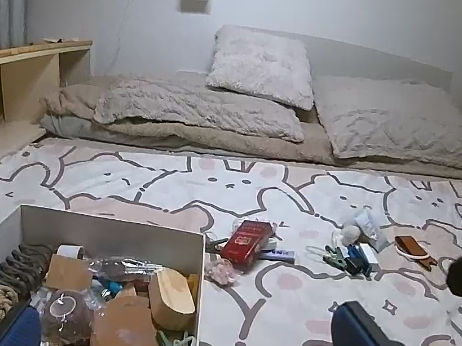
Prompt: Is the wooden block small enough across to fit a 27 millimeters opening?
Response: no

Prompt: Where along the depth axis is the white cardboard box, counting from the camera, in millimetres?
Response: 447 millimeters

